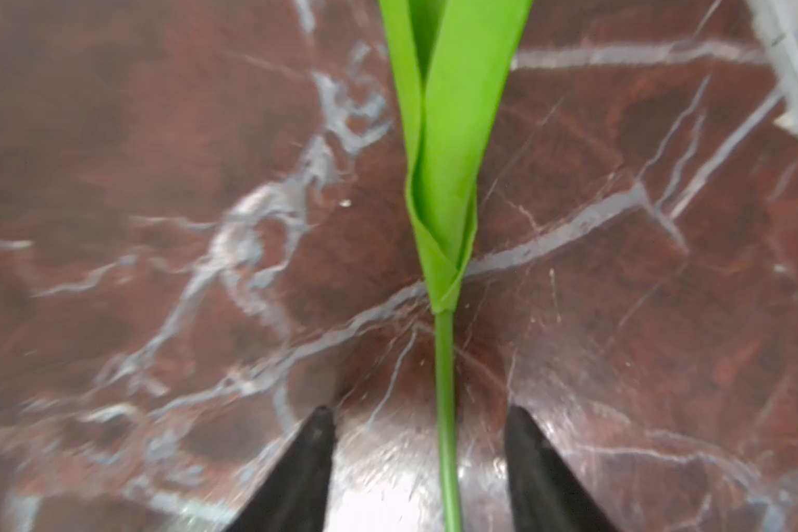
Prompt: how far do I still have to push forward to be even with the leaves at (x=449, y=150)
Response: Something like 0.018 m.

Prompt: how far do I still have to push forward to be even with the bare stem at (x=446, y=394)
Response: Something like 0.006 m.

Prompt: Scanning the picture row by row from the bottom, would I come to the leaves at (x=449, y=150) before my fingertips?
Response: No.

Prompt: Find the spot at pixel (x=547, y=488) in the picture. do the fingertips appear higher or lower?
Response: The fingertips are higher in the picture.

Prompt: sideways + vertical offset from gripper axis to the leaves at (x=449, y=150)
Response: Move the gripper 0.009 m to the right and 0.065 m up.

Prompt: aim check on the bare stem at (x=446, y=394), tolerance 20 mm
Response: yes

